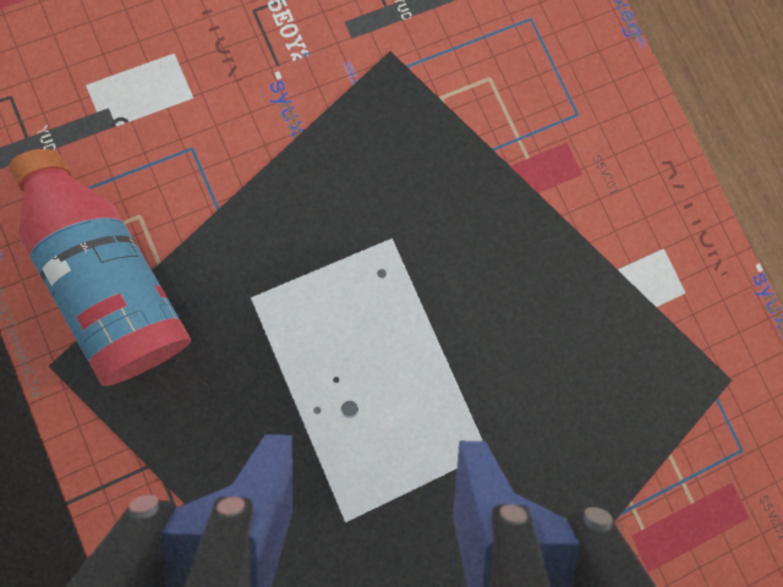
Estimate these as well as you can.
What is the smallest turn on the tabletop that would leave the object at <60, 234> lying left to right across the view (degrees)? 59
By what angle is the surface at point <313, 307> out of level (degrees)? 0
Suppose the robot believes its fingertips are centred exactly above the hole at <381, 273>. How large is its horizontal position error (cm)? 8.1
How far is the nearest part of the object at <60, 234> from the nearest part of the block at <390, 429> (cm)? 4.6
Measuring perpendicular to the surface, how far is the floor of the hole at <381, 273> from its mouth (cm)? 0.8
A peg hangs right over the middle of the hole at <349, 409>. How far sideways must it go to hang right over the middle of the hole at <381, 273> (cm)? 8.9
